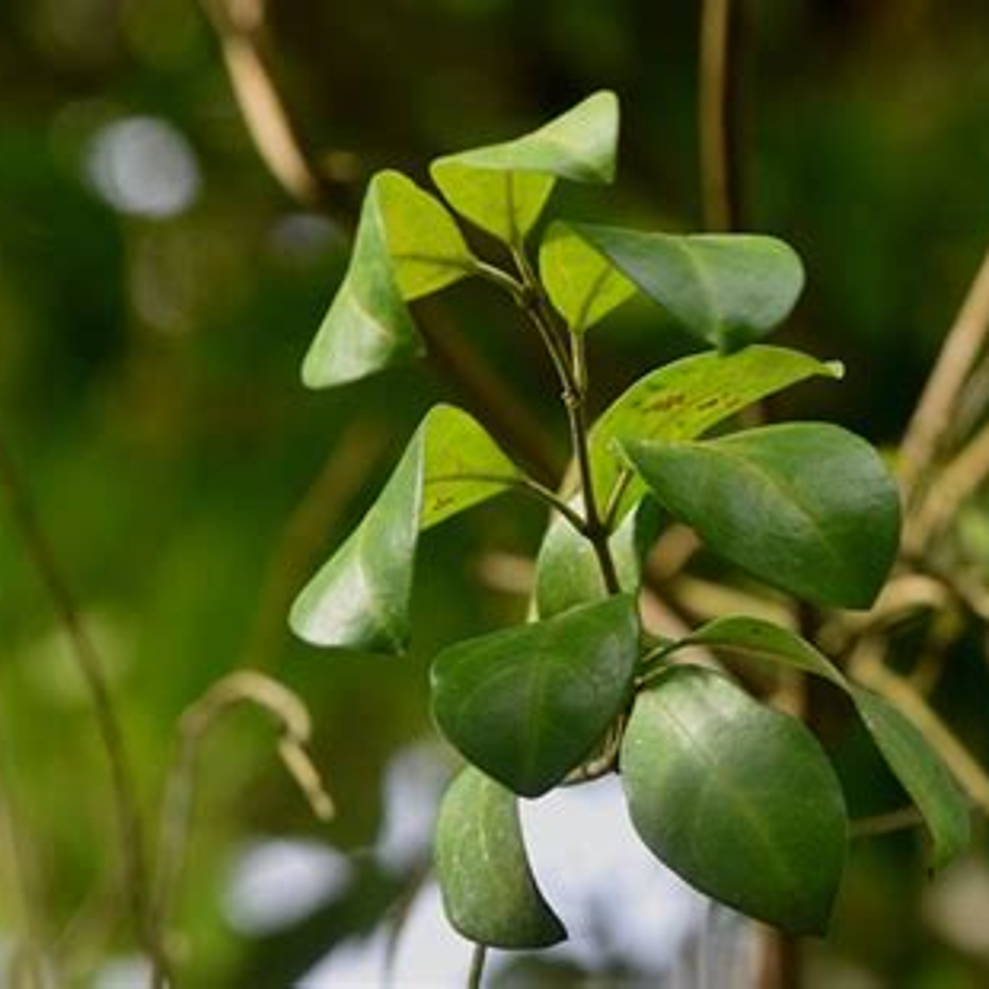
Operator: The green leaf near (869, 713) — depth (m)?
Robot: 0.63 m
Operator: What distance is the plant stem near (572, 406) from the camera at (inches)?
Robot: 25 in
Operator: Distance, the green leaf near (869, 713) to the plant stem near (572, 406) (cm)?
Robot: 8 cm
